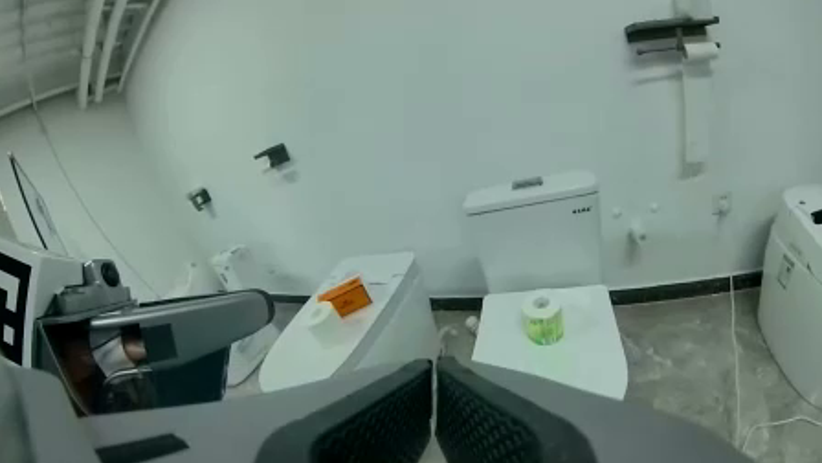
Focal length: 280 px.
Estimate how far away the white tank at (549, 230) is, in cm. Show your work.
True span ≈ 35.5 cm
Edges: (471, 237), (598, 226)
Span in the image = √((598 - 471)² + (237 - 226)²) = 127 px
Depth = focal length · true span / span in the image = 280 · 35.5 / 127 = 78.3 cm
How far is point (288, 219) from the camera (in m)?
1.59
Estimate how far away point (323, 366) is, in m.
0.69
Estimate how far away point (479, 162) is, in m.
1.05
